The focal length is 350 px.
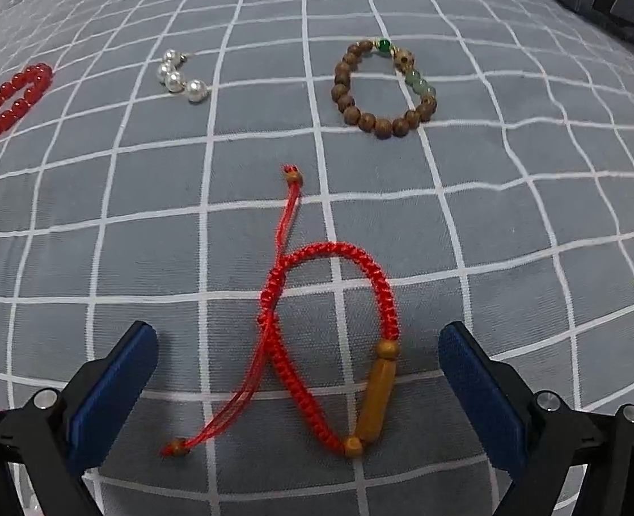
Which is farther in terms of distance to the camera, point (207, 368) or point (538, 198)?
point (538, 198)

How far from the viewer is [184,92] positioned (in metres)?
0.16

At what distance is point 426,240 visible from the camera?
0.440ft

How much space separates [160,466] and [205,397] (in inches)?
1.29

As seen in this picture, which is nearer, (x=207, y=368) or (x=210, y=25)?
(x=207, y=368)

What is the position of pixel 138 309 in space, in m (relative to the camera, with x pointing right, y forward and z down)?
(-0.069, 0.121, 0.021)

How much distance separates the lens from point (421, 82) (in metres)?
0.16

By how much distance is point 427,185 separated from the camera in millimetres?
143

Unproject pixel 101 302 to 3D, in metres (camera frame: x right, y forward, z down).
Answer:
(-0.087, 0.122, 0.020)

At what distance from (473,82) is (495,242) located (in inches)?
3.82

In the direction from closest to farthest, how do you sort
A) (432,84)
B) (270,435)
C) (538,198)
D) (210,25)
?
1. (270,435)
2. (538,198)
3. (432,84)
4. (210,25)

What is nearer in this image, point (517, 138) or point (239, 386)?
point (239, 386)

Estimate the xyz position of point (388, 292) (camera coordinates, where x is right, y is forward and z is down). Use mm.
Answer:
(26, 123, 12)

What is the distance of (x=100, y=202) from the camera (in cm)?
13.8

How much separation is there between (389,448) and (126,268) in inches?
4.77

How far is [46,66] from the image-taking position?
0.18 meters

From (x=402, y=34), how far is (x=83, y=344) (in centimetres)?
24.0

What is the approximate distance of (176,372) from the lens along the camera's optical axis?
0.373 feet

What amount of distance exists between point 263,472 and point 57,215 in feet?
0.48

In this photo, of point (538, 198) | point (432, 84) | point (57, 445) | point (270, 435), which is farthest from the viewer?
point (432, 84)

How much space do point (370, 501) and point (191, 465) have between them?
6.2 cm

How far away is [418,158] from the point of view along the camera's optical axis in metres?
0.15

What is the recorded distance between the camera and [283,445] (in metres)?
0.11
